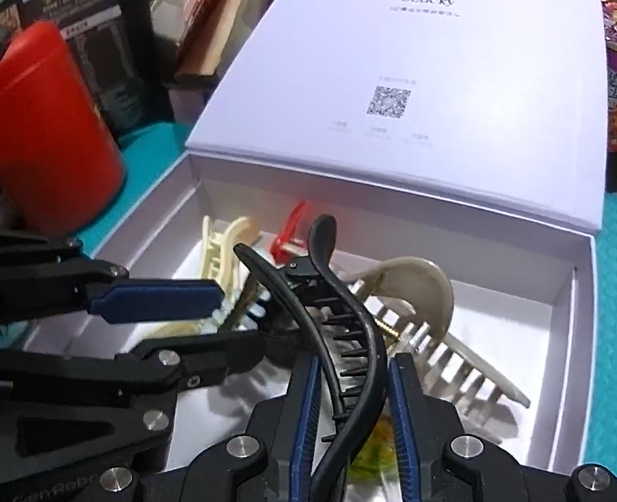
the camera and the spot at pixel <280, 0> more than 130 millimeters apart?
Yep.
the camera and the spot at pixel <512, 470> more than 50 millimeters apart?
Yep.
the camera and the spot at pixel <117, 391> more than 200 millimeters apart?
Nope.
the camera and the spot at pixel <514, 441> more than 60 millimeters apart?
Yep.
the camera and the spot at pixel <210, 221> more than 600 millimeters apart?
Nope.
